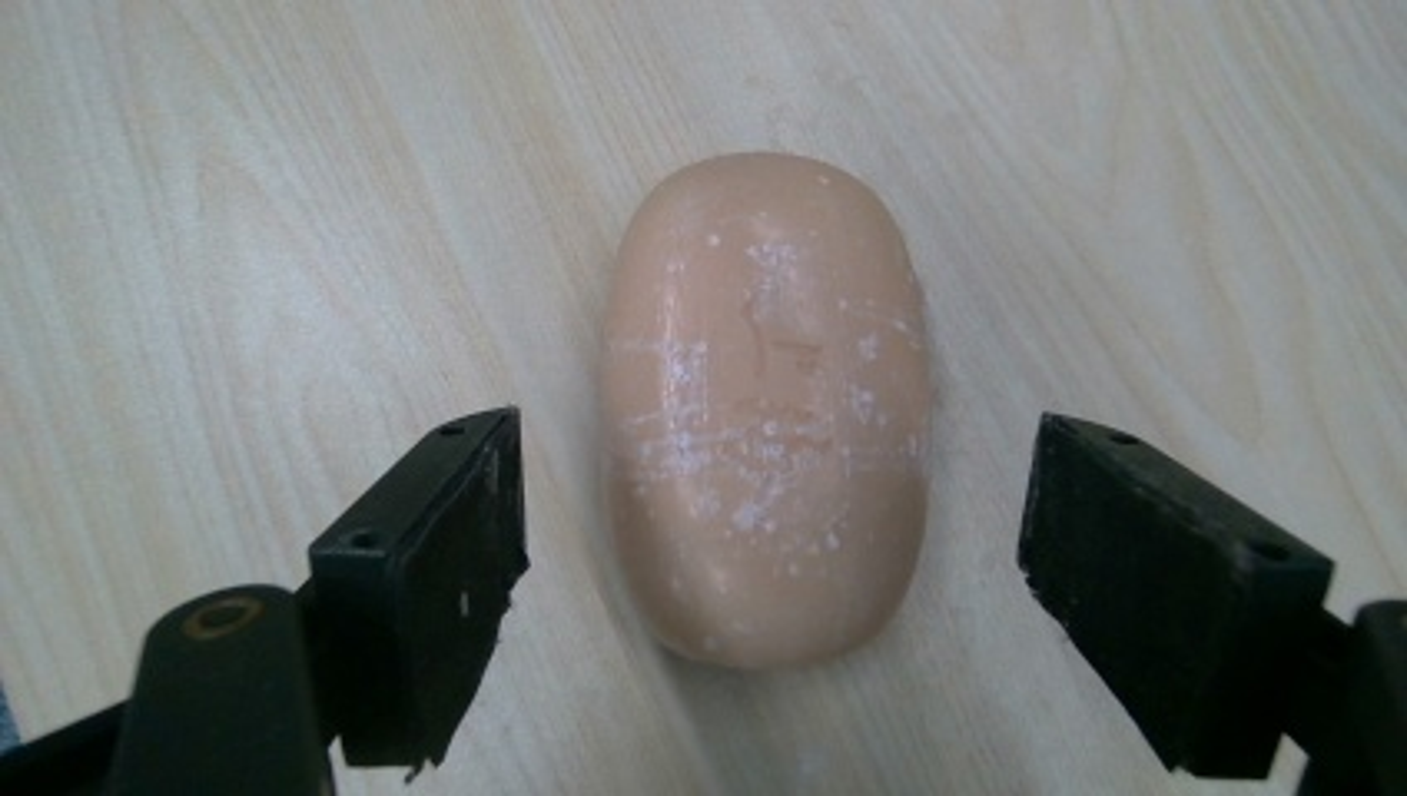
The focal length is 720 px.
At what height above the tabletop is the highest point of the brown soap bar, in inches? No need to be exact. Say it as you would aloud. One inch.
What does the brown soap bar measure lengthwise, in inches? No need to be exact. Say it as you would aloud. Four inches.
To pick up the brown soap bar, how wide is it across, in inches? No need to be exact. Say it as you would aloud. Two inches.
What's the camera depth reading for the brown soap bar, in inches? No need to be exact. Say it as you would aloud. Five inches.
